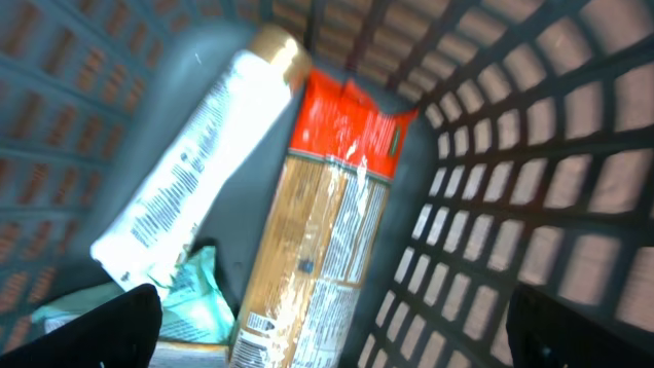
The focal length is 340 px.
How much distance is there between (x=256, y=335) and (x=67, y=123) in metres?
0.181

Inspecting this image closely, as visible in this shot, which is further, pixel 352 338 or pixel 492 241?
pixel 352 338

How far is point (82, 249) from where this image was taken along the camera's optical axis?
0.245 metres

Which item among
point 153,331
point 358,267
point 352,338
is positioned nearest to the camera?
point 153,331

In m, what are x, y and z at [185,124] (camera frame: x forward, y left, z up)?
(0.265, 0.112, 0.047)

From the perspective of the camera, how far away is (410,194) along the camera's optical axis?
0.918ft

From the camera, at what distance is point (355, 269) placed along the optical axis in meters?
0.250

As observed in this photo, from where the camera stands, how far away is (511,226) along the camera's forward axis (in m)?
0.170

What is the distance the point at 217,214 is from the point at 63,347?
0.687ft

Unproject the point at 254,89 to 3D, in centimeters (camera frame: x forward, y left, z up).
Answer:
(23.1, 5.0, 6.5)

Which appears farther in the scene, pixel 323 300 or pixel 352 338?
pixel 352 338

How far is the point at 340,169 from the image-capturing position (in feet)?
0.805

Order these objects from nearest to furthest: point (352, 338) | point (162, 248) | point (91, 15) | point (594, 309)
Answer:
point (594, 309) < point (91, 15) < point (162, 248) < point (352, 338)

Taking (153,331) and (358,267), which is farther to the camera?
(358,267)

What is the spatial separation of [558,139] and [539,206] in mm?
33

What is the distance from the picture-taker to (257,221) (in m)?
0.272

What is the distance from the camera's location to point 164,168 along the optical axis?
0.778 ft

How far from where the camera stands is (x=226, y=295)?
269 millimetres

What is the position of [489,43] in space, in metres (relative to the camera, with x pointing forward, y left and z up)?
(0.175, -0.086, 0.074)

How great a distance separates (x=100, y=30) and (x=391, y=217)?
0.765 feet

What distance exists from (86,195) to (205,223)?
82 mm

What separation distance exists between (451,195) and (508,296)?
0.093 metres

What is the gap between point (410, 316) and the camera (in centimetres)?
22.3
